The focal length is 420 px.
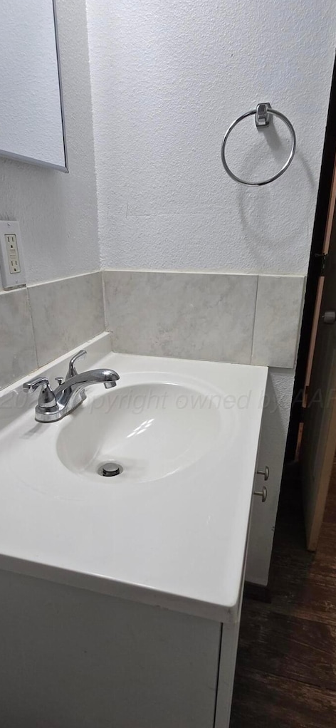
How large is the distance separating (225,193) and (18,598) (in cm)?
96

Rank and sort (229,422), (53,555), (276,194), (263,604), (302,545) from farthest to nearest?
1. (302,545)
2. (263,604)
3. (276,194)
4. (229,422)
5. (53,555)

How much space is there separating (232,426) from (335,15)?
0.87m

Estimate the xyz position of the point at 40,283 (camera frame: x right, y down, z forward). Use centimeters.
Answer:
(-27, -17, 92)

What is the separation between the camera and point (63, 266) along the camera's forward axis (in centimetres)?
102

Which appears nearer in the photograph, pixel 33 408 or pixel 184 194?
pixel 33 408

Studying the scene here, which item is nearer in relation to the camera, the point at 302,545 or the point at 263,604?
the point at 263,604

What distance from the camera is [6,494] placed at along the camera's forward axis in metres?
0.58

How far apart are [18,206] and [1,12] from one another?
32 cm

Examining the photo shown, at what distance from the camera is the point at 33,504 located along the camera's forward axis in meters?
0.56

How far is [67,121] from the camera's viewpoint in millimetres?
1020

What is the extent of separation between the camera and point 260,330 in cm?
112

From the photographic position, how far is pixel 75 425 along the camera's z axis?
0.84 meters

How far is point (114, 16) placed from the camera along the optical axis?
3.49 ft

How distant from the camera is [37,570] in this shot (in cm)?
45

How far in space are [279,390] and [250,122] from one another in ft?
2.12

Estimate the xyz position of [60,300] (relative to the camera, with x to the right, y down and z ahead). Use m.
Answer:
(-0.25, -0.14, 0.99)

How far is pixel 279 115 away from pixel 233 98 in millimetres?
127

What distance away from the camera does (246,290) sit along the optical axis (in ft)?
3.62

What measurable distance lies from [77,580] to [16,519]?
133 millimetres

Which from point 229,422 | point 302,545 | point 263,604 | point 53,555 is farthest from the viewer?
point 302,545

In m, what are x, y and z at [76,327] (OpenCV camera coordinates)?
(-0.23, -0.09, 1.07)

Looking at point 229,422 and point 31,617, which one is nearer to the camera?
point 31,617
